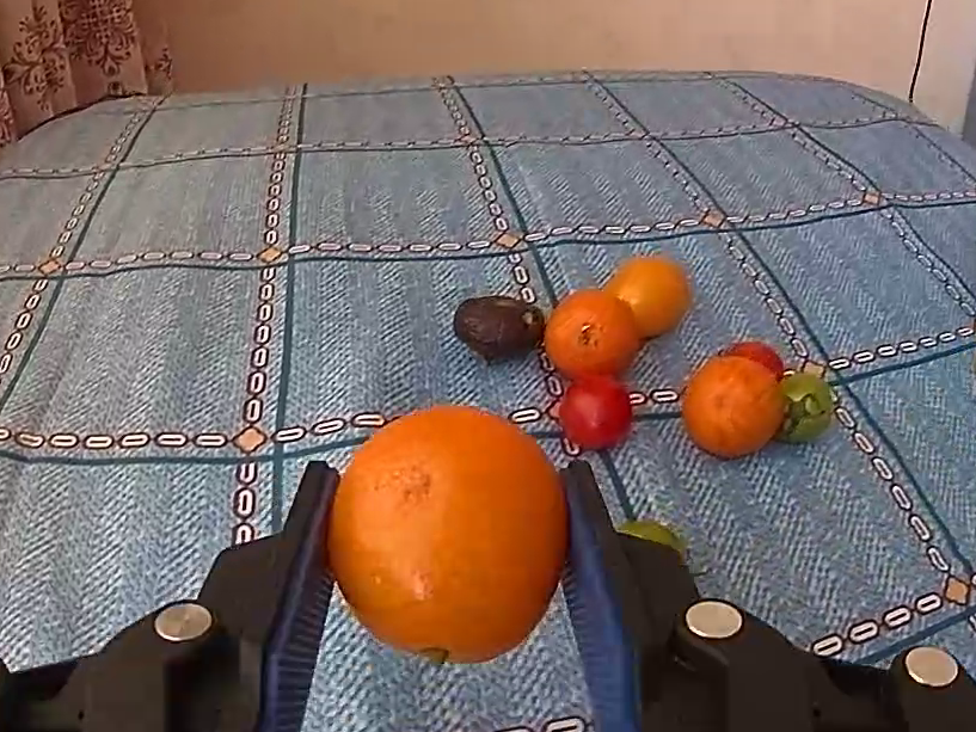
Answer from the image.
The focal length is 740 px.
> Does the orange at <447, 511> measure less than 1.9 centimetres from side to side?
Nope.
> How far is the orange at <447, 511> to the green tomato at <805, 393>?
21.9 centimetres.
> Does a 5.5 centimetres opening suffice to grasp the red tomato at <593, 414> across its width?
Yep.
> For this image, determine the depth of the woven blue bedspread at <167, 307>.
33.4 centimetres.
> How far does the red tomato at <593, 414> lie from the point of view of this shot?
26.8 centimetres.
